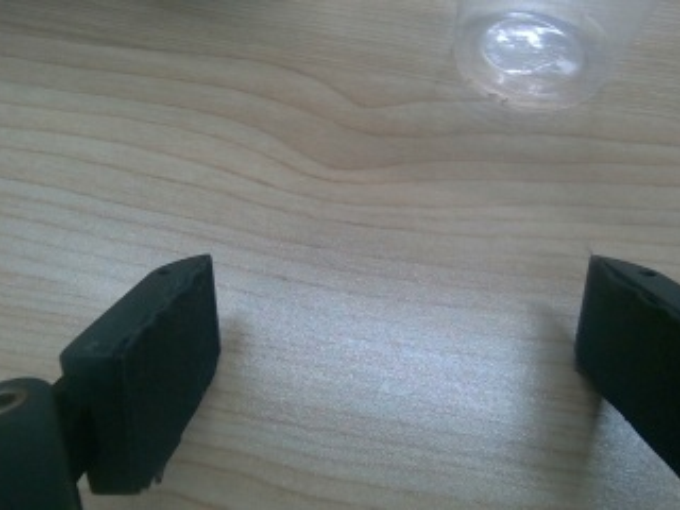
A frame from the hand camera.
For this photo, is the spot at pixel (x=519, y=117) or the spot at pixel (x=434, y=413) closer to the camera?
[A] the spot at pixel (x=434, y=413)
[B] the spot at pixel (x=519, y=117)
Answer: [A]
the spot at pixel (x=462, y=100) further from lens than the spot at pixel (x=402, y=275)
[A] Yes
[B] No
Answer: [A]
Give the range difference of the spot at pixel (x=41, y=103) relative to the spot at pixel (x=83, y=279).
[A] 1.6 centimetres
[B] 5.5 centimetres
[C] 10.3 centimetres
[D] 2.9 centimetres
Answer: [D]
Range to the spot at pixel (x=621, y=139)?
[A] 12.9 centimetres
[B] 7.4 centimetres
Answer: [A]
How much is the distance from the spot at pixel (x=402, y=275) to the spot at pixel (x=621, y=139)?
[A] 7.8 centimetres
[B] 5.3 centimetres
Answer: [A]
